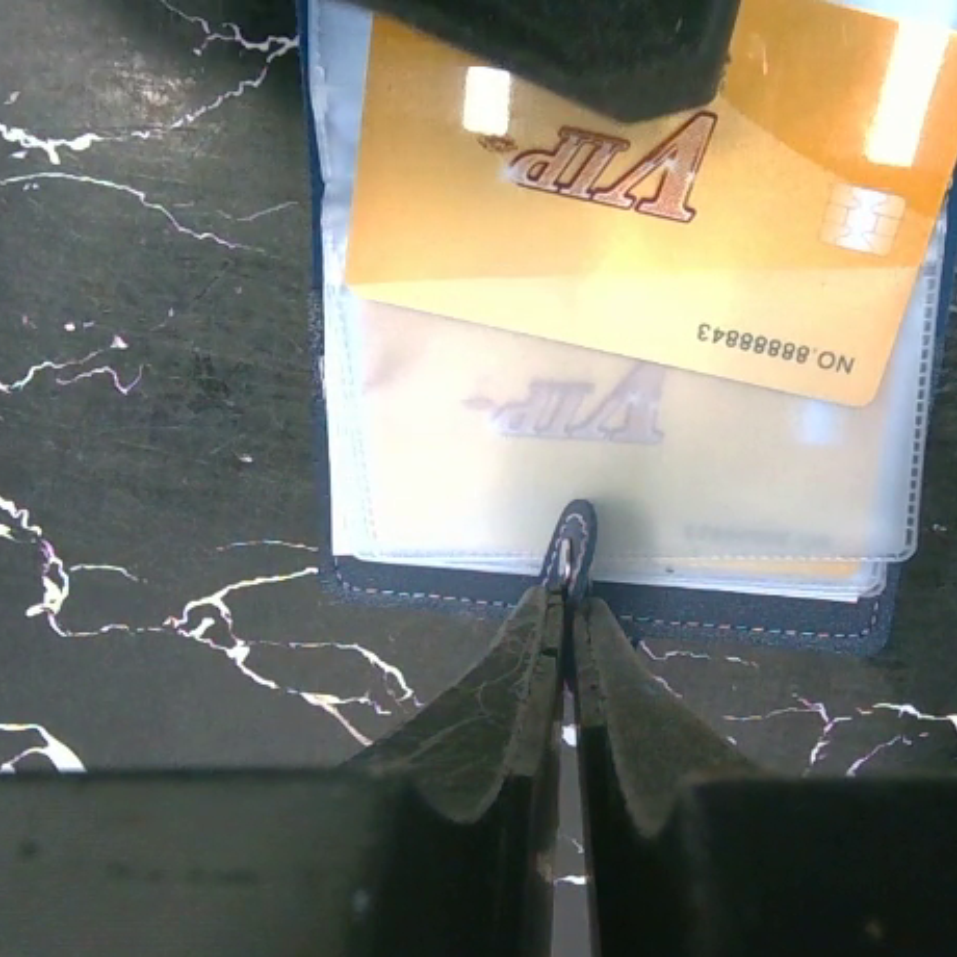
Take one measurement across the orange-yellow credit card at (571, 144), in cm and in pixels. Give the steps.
Physical size: about 8.5 cm
Endpoints: (366, 99), (932, 224)
Size in pixels = sqrt((932 - 366)^2 + (224 - 99)^2) = 580 px
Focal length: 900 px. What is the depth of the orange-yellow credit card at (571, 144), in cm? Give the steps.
Depth = focal length * physical size / size in pixels = 900 * 8.5 / 580 = 13.2 cm
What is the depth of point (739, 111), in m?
0.13
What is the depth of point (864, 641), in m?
0.17
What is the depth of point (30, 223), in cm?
15.2
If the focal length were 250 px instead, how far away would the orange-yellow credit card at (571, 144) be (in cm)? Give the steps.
Depth = focal length * physical size / size in pixels = 250 * 8.5 / 580 = 3.7 cm
